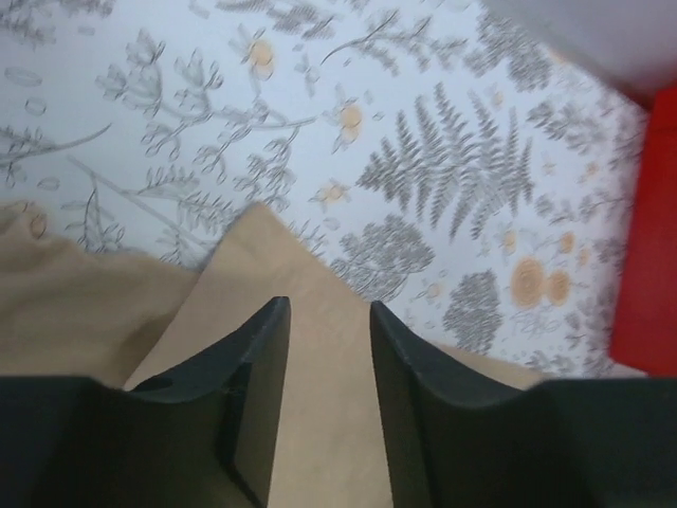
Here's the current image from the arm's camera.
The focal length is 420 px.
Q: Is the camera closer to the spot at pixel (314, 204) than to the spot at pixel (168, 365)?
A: No.
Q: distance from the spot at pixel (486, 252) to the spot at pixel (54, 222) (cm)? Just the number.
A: 25.7
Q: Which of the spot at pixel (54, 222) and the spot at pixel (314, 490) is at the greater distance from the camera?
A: spot at pixel (314, 490)
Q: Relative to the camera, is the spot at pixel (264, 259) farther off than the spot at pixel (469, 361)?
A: No.
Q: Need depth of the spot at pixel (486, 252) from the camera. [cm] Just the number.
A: 29.4
